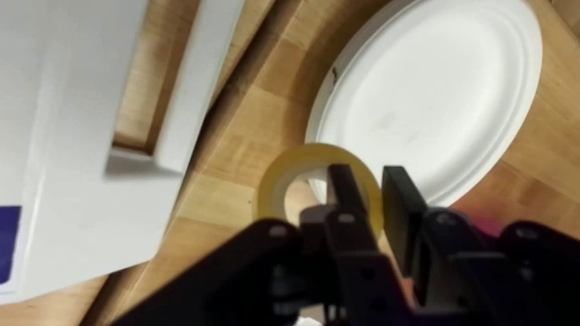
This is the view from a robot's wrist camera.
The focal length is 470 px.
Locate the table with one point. [236, 168]
